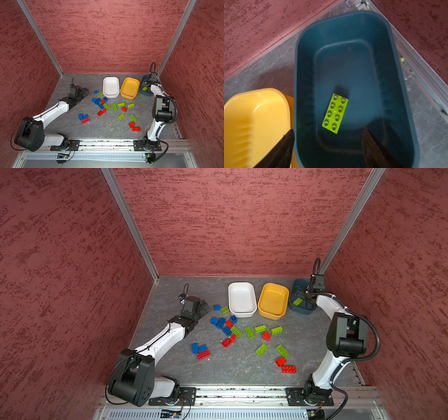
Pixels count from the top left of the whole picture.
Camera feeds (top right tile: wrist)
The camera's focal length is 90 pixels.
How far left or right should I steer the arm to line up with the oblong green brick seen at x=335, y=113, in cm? 1.7 cm right
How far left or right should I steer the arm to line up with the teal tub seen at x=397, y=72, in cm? 10.0 cm right
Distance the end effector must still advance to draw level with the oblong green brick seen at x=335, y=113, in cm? about 7.2 cm
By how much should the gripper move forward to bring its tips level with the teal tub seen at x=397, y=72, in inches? about 2.3 in
